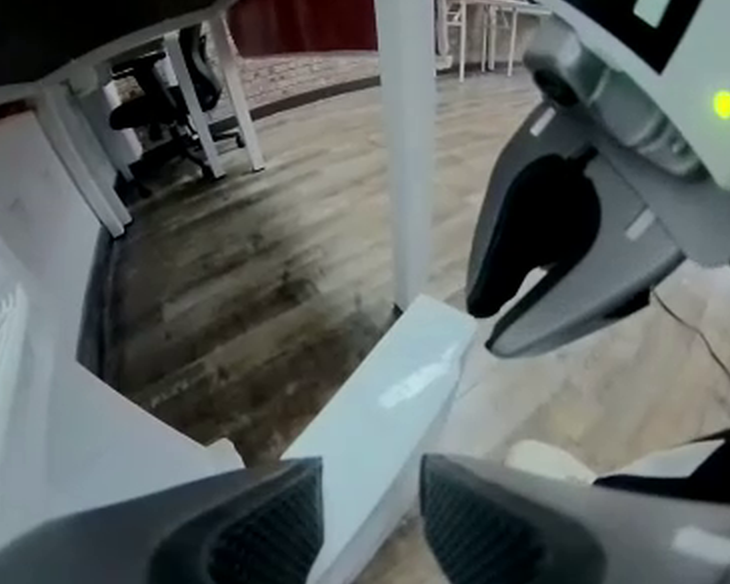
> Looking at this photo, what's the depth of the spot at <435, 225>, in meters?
I'd say 0.897 meters.
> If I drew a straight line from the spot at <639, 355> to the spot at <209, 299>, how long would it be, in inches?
About 42.4 inches apart.
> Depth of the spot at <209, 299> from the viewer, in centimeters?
Roughly 78.6 centimeters from the viewpoint.
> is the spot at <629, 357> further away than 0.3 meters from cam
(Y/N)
Y
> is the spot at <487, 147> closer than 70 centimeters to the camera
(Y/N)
N
